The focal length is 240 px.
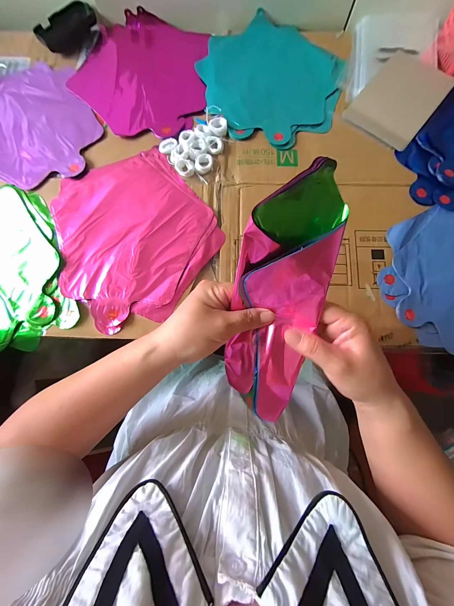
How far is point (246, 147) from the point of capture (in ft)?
1.318

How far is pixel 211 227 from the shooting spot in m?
0.371

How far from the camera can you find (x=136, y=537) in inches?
6.55

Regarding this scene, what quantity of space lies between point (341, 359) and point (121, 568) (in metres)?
0.213

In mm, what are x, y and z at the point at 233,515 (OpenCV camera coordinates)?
(5, 164, 188)

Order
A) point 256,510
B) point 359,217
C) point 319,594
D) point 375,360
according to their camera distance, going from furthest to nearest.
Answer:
point 359,217, point 375,360, point 256,510, point 319,594

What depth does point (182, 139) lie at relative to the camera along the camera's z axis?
39.7 cm

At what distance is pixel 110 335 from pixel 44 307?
0.106 meters

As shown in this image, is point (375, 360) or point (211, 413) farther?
point (211, 413)

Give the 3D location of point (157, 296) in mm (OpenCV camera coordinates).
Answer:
(-100, -9, 349)

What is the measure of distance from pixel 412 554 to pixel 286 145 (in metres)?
0.529

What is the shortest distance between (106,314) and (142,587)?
280 mm

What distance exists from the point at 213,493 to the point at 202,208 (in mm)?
349

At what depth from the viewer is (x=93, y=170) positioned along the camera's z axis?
0.398 meters

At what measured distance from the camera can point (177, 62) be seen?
44.8 centimetres

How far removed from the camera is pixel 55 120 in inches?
16.57

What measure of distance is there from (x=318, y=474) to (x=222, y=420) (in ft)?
0.437

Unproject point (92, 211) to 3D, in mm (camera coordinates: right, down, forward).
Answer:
(-210, -142, 379)

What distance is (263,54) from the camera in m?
0.434

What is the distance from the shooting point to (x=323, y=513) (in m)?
0.191

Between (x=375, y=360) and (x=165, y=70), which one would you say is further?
(x=165, y=70)

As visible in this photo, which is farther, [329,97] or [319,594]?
[329,97]

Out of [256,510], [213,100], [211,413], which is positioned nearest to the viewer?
[256,510]
